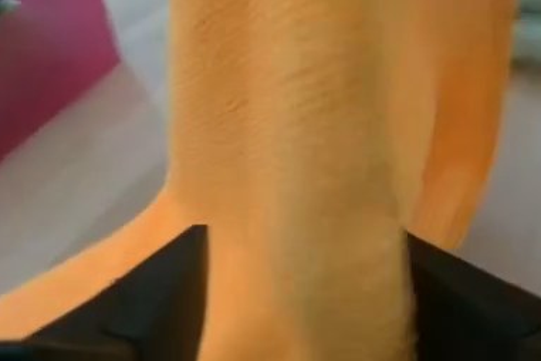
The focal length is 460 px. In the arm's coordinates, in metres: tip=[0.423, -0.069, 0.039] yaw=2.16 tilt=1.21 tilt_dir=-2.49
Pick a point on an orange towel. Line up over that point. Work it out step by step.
Orange towel: at (305, 265)
Spot straight below the gripper: (294, 247)
Gap right in the picture ≈ 0.002 m
Gap up in the picture ≈ -0.015 m
Picture right, in the arm's axes = (cos(yaw), sin(yaw)) = (cos(2.16), sin(2.16)) = (-0.556, 0.831)
Picture up, in the arm's axes = (-sin(yaw), cos(yaw)) = (-0.831, -0.556)
Move = gap right * picture right + gap up * picture up = 0.002 * (-0.556, 0.831) + (-0.015) * (-0.831, -0.556) = (0.011, 0.010) m
Target = tip + move = (0.423, -0.069) + (0.011, 0.010) = (0.434, -0.059) m
Length of the move = sqrt(0.011^2 + 0.010^2) = 0.015 m
Lined up to begin with (within 0.02 m)? 0.015 < 0.02, so yes
